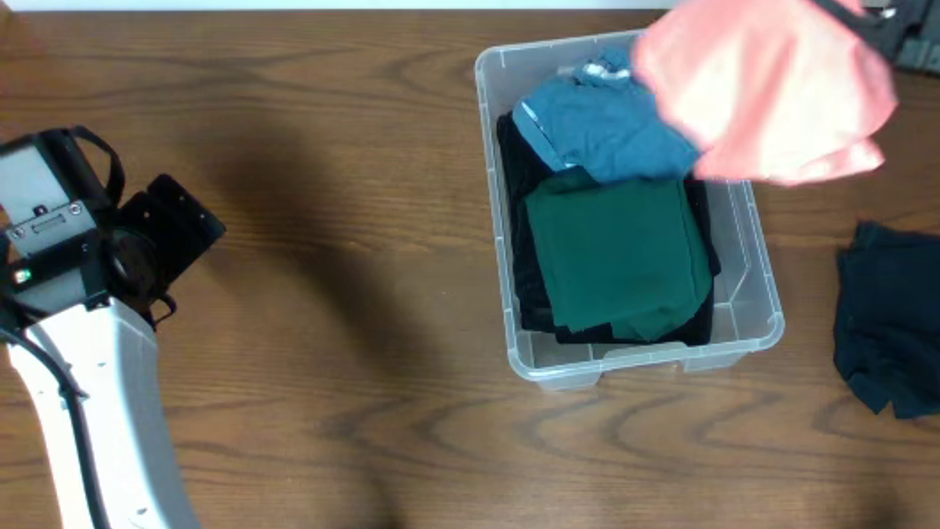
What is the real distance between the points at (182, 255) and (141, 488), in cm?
29.5
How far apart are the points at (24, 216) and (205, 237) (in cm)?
17.0
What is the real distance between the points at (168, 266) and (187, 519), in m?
0.291
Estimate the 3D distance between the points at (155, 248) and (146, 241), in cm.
1.2
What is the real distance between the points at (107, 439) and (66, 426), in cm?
2.5
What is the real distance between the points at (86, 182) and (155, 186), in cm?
12.3
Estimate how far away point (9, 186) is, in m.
0.514
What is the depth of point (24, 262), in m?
0.485
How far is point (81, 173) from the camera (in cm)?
55.0
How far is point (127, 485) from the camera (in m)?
0.417
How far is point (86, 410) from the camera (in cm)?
43.6
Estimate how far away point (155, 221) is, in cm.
65.3
